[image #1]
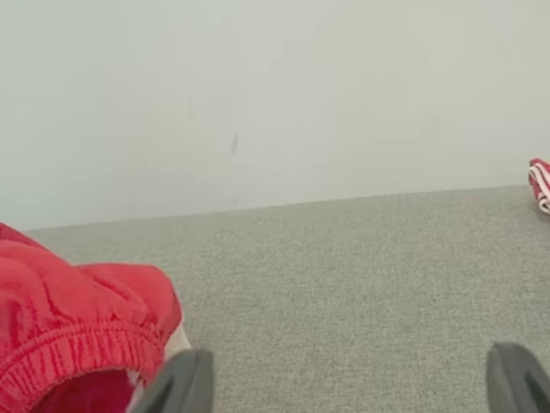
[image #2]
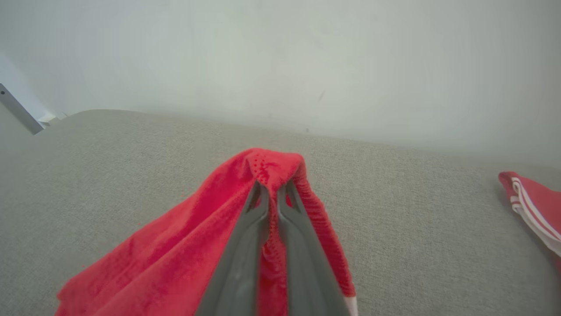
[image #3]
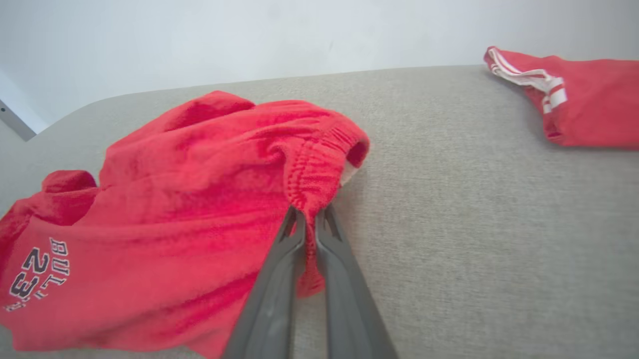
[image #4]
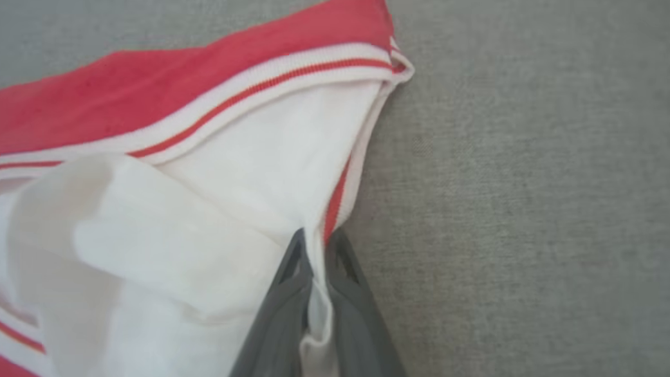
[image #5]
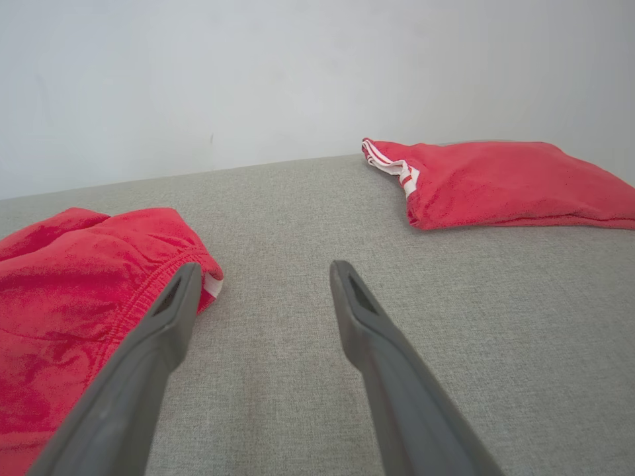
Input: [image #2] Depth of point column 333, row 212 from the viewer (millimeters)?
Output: 219
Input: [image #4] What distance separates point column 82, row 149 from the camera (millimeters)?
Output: 137
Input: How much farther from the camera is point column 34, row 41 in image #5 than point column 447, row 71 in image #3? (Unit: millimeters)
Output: 156
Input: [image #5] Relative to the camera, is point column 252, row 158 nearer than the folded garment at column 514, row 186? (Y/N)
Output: N.
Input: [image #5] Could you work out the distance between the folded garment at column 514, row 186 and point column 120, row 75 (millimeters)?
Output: 589
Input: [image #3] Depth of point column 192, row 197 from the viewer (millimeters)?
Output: 164
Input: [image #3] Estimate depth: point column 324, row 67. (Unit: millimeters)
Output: 537
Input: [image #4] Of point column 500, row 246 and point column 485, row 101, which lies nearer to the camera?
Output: point column 500, row 246
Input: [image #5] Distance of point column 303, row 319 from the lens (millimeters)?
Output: 217
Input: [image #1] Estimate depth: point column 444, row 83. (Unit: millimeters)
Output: 618
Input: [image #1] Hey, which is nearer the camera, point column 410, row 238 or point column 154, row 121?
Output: point column 410, row 238
